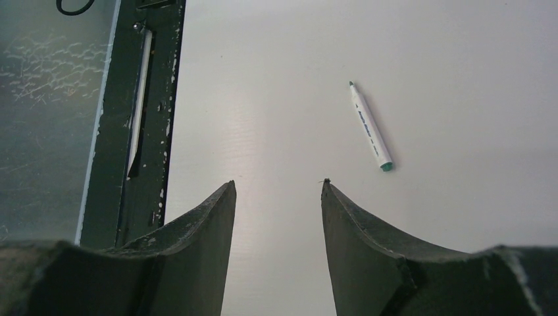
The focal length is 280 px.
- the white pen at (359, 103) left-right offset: right: 89 mm
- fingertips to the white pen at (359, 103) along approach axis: 165 mm
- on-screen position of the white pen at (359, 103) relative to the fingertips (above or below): above
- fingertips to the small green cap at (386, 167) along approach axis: 97 mm
